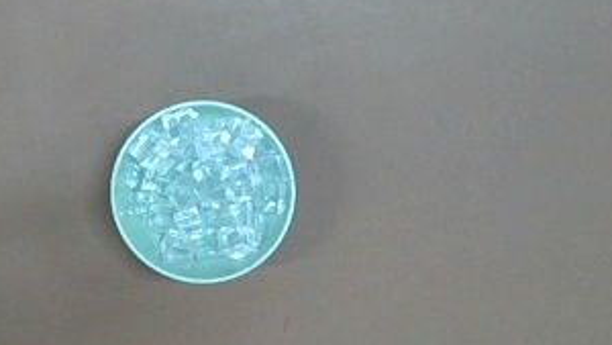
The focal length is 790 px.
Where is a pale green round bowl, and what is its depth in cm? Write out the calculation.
Position in the image: (141, 239)
Edges: (111, 191), (294, 191)
Apparent size = 294 - 111 = 183 px
Physical size ≈ 13.4 cm
Distance from the camera = focal length * physical size / apparent size = 790 * 13.4 / 183 = 57.8 cm
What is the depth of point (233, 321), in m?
0.640
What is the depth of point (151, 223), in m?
0.593
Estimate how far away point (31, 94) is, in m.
0.617
